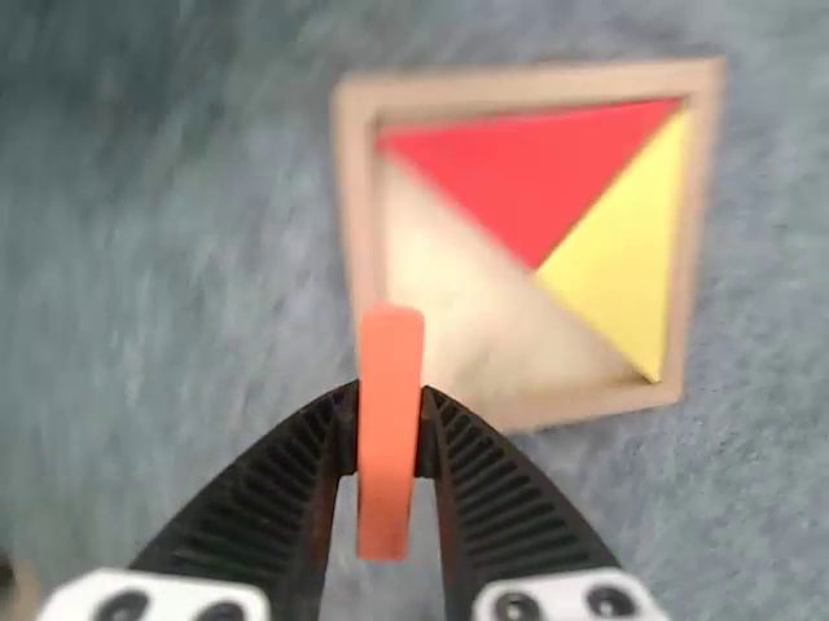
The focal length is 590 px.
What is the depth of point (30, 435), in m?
0.198
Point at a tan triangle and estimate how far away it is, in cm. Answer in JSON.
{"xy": [505, 343], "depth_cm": 21.5}
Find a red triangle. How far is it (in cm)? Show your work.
Position in the image: (525, 174)
Edges: (527, 114), (542, 262)
Size in the image = sqrt((542 - 527)^2 + (262 - 114)^2) = 149 px
True size ≈ 4.8 cm
Distance from the camera = focal length * true size / size in the image = 590 * 4.8 / 149 = 19.0 cm
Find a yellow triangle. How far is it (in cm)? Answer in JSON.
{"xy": [609, 272], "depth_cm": 20.5}
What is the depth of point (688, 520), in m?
0.264
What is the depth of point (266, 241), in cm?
19.1
